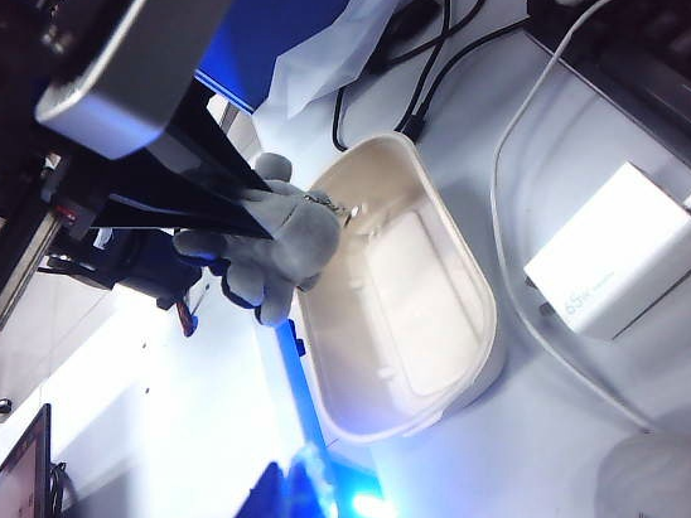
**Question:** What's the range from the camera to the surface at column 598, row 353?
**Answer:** approx. 27 centimetres

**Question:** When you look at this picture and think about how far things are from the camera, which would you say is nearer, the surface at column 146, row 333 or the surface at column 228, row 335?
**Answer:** the surface at column 228, row 335

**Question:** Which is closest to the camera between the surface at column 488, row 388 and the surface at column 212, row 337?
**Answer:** the surface at column 488, row 388

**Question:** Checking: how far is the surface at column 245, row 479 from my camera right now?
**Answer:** approx. 40 centimetres

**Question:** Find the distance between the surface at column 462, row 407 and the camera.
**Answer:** approx. 31 centimetres

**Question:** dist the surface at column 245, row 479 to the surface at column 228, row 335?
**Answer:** approx. 12 centimetres

